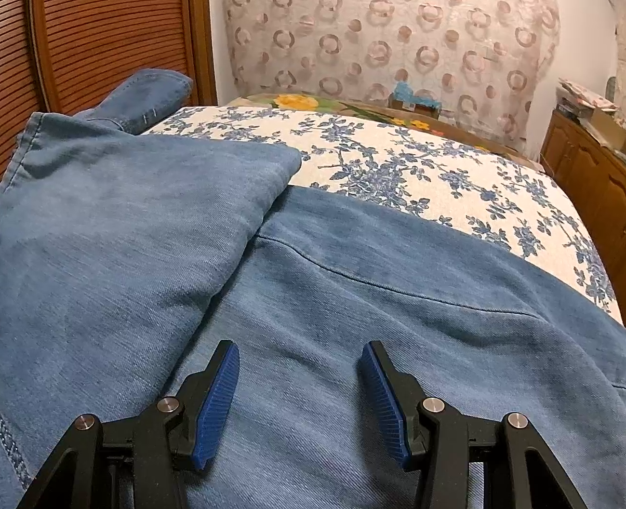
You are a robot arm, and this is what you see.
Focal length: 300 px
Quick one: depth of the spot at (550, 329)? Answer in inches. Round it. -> The depth is 5 in.
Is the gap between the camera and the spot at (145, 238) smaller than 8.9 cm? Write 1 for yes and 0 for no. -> 0
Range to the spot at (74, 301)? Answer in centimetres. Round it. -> It's about 10 cm away.
